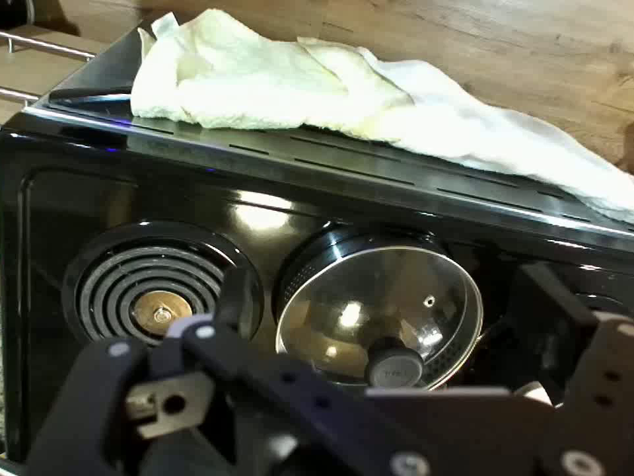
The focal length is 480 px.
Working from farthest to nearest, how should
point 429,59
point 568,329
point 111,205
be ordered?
1. point 429,59
2. point 111,205
3. point 568,329

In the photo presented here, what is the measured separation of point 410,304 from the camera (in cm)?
46.3

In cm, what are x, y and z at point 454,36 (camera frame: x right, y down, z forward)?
(36.2, -53.2, 130.3)

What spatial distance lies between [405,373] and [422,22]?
109.6cm

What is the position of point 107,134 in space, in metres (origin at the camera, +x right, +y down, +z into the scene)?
(-0.172, -0.085, 0.388)

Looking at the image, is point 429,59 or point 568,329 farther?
point 429,59

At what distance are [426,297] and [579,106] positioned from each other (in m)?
1.259

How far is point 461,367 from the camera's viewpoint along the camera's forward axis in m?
0.555

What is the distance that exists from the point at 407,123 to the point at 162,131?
0.747 feet

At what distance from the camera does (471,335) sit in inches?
19.72

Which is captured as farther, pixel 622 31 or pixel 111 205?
pixel 622 31

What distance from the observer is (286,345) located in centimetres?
47.1

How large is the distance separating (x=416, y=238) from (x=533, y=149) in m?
0.169

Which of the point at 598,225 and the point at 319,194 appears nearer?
the point at 319,194

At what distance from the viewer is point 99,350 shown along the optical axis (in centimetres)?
10.3

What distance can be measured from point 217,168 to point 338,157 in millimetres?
133

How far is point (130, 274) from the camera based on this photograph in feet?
1.365

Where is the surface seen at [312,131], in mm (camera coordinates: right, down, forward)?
(-6, -109, 498)

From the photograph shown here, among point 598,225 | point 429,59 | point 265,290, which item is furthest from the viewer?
point 429,59

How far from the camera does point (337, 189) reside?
0.423 m

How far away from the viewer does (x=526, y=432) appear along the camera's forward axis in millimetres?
88

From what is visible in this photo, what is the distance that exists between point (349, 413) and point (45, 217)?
1.251ft

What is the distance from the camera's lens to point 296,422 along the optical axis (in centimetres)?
8.1
